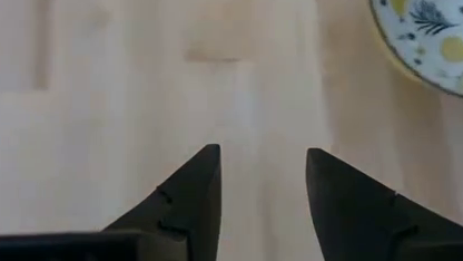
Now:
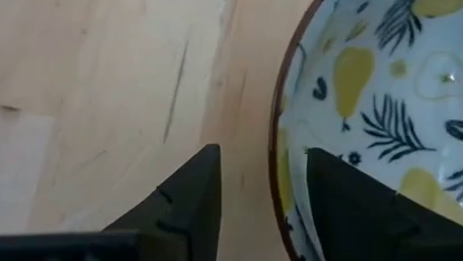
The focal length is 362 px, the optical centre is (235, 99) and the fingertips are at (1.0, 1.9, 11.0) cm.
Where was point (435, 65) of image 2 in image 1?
out of view
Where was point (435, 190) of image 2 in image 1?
out of view
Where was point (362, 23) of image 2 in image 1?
out of view
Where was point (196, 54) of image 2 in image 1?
[304, 7]
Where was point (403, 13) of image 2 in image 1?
out of view
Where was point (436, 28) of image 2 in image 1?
out of view
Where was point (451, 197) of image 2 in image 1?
out of view
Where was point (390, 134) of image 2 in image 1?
[428, 20]
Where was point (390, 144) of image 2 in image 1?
[430, 26]
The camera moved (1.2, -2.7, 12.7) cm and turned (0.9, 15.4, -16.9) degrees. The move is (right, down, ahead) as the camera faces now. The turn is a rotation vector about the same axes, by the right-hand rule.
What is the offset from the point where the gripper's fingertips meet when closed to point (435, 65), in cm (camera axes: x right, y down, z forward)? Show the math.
In image 1: out of view, so can't triangulate
Estimated depth ≈ 13.8 cm
Right of the camera = (x - centre x) × depth / focal length = (435 - 235) × 13.8 / 362 = 7.6 cm
Down from the camera = (y - centre y) × depth / focal length = (65 - 99) × 13.8 / 362 = -1.3 cm
Offset = (right, down, depth) - fingertips = (7.6, -1.3, 13.8) - (1.0, 1.9, 11.0) = (6.6, -3.2, 2.8) cm
If I closed now, would that point be between the fingertips? no
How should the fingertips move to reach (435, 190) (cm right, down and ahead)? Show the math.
In image 1: out of view, so can't triangulate
Estimated depth ≈ 13.4 cm
Right of the camera = (x - centre x) × depth / focal length = (435 - 235) × 13.4 / 362 = 7.4 cm
Down from the camera = (y - centre y) × depth / focal length = (190 - 99) × 13.4 / 362 = 3.4 cm
Offset = (right, down, depth) - fingertips = (7.4, 3.4, 13.4) - (1.0, 1.9, 11.0) = (6.4, 1.5, 2.4) cm
If I closed now, would that point be between the fingertips? no
